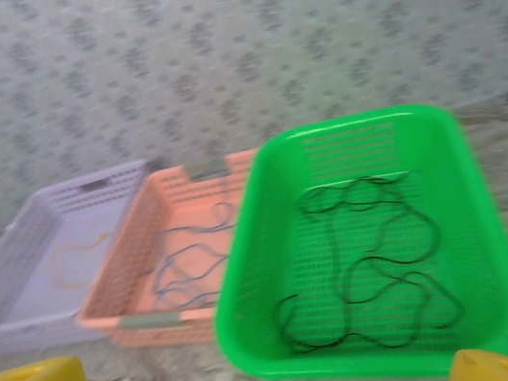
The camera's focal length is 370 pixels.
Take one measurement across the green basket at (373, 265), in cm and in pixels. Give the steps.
Real size ≈ 26.2 cm
Edges: (234, 244), (507, 238)
Apparent size = √((507 − 234)² + (244 − 238)²) = 273 px
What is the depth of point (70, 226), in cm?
75.8
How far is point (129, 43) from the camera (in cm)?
59.0
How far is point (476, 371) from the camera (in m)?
0.08
